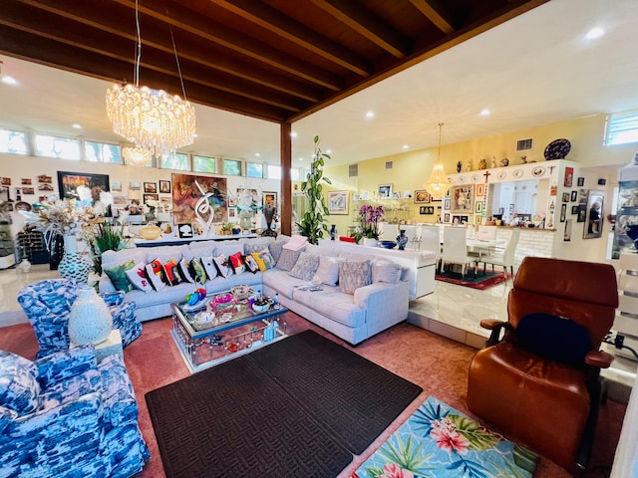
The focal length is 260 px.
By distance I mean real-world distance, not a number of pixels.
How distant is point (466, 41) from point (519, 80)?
1.43 metres

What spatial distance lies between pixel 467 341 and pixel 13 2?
5.19m

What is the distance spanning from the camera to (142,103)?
102 inches

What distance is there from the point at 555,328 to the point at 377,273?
1.58 m

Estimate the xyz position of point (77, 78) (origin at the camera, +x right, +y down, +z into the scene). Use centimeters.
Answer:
(-322, -215, 341)

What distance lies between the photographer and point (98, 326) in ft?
5.79

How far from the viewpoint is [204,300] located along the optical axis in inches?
111

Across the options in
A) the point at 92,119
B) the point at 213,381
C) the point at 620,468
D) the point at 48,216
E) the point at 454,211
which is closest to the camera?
the point at 620,468

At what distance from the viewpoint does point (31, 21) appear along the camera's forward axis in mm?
2277

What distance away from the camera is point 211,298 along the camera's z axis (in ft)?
9.75

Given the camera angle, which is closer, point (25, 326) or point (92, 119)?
point (25, 326)

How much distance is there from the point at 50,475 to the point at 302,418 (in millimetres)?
1228

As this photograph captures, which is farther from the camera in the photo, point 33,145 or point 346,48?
point 33,145

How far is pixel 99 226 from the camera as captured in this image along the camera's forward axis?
375 centimetres

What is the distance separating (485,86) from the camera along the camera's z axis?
3543 mm

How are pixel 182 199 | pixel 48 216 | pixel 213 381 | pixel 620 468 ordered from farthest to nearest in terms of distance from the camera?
pixel 182 199 → pixel 48 216 → pixel 213 381 → pixel 620 468

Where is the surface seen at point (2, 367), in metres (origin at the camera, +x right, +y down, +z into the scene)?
(-1.42, 0.58, 1.15)

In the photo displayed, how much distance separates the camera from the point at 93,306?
1.75 m

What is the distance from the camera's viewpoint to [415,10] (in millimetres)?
2275

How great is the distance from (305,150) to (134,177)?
483cm

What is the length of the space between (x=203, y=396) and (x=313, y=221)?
3.00 metres

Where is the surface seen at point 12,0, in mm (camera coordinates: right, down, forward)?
(-2581, -2011, 2156)

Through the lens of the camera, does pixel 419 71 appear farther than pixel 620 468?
Yes
